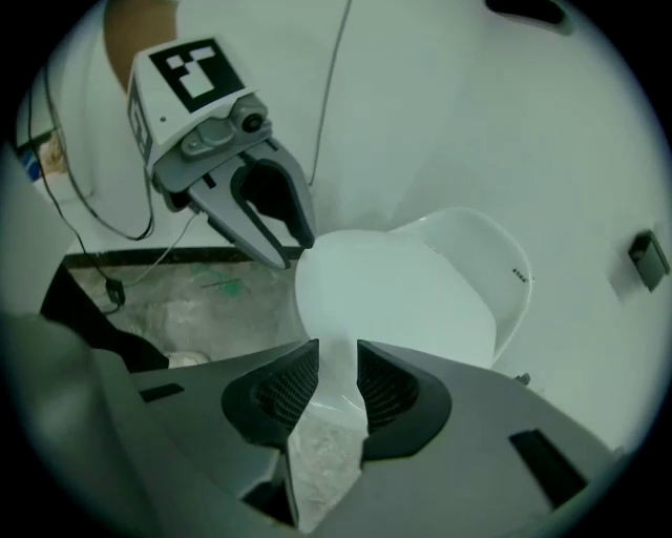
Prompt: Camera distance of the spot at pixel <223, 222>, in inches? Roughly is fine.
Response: 4 inches.

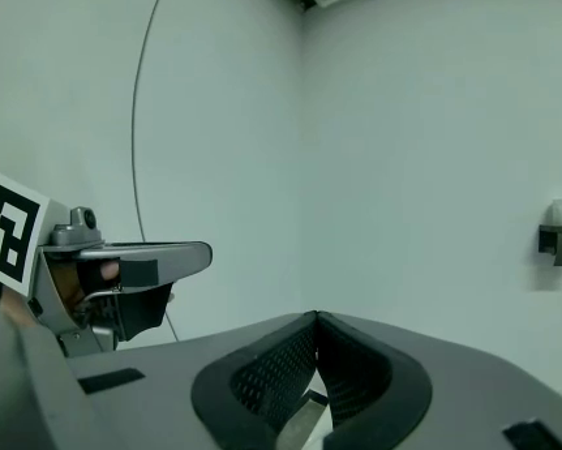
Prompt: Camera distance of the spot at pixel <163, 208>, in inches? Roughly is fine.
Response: 22 inches.

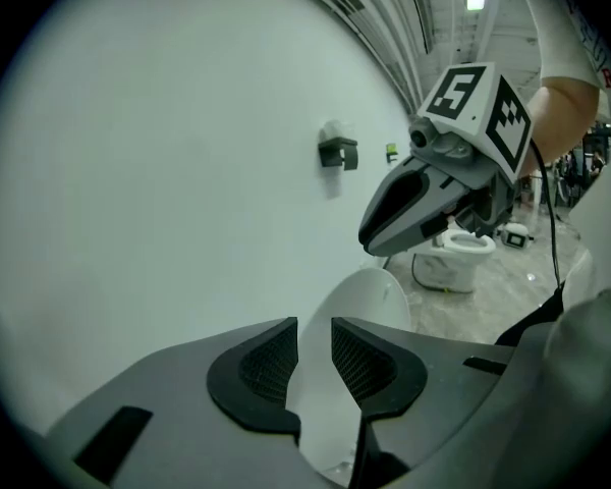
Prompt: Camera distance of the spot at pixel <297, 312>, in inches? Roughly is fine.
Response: 24 inches.

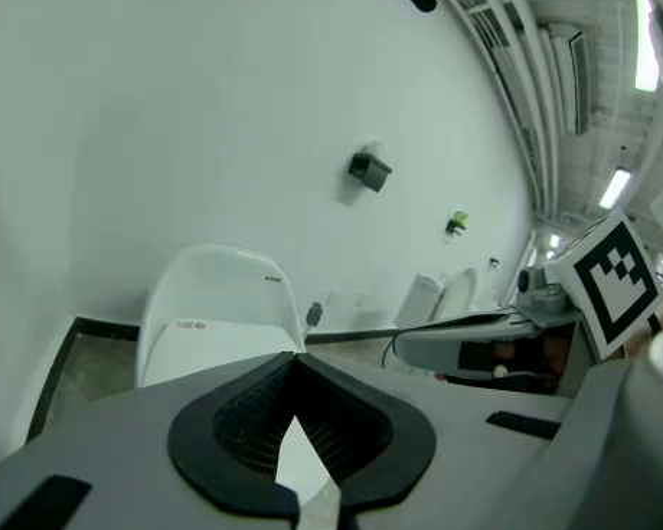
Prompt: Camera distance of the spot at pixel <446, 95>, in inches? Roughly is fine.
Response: 47 inches.

